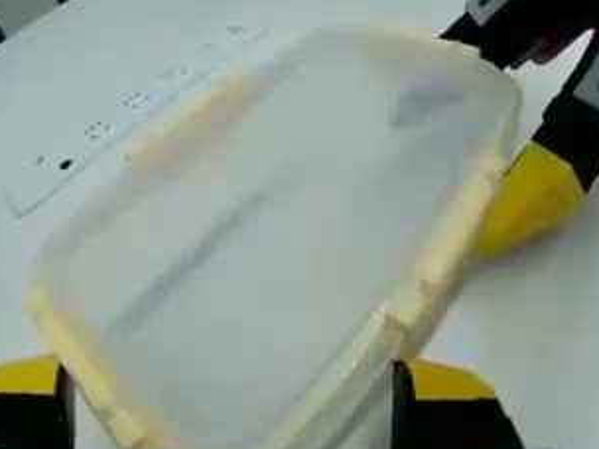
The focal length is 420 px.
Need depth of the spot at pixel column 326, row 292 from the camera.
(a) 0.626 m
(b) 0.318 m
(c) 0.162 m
(c) 0.162 m
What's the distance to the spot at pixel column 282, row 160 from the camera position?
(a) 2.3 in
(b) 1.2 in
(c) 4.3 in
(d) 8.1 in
(d) 8.1 in
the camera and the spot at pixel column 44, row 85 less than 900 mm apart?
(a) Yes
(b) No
(a) Yes
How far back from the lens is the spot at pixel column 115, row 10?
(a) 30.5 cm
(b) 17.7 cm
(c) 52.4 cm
(c) 52.4 cm
